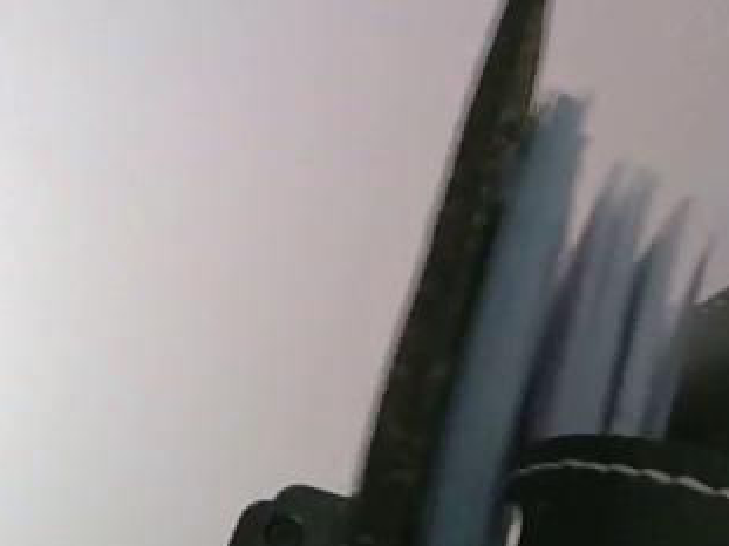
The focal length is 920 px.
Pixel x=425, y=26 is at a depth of 68.1 cm.
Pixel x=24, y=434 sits 66.0 cm from the camera.
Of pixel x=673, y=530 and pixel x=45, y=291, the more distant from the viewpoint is pixel x=45, y=291.
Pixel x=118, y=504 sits 67.2 cm from the camera.
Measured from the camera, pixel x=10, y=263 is 65.2 cm away.
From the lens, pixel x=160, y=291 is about 66.6 cm away.
